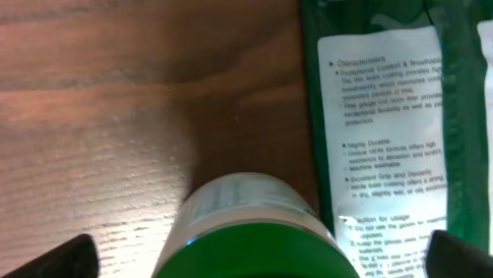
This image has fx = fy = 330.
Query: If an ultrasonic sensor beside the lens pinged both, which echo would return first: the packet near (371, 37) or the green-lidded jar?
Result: The green-lidded jar.
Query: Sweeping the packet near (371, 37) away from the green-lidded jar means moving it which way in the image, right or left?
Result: Right.
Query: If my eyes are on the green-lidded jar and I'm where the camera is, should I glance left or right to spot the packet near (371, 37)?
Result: Right.
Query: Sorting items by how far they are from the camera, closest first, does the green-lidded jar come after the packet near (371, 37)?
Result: No.
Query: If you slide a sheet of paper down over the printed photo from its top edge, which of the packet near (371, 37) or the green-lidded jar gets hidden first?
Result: The packet.
